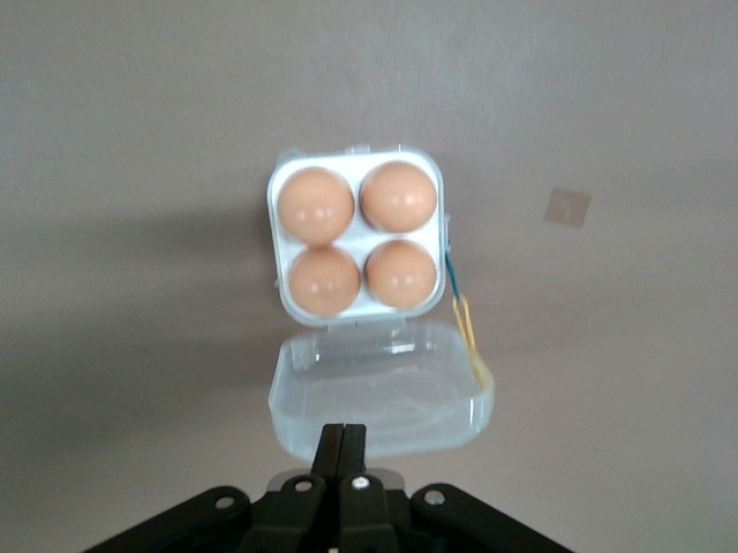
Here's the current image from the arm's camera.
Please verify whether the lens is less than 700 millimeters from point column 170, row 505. Yes
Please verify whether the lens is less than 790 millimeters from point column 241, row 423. Yes
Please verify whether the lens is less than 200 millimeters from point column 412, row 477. No
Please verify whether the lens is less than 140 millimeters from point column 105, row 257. No
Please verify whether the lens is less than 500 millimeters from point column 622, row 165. Yes
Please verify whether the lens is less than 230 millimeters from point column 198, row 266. No
